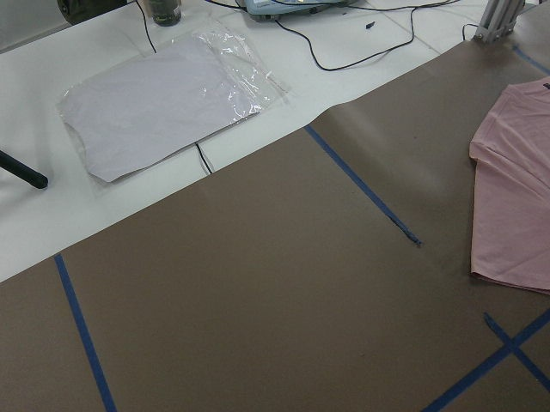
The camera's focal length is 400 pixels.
[INFO] line length the spot at pixel column 114, row 90 to the spot at pixel column 523, row 105 (cm): 76.7
[INFO] depth of the spot at pixel column 114, row 90 (cm): 84.6
[INFO] distance from the spot at pixel column 319, row 306 to the spot at pixel column 338, row 139 (cm): 26.3
[INFO] depth reading for the spot at pixel column 338, row 139 (cm): 60.8
[INFO] the spot at pixel column 319, row 306 vs the spot at pixel column 302, row 140 farther: spot at pixel column 302, row 140
[INFO] the spot at pixel column 523, row 105 depth (from camera) (cm): 62.2
[INFO] real distance the spot at pixel column 302, row 140 to the spot at pixel column 510, row 159 (cm): 29.8
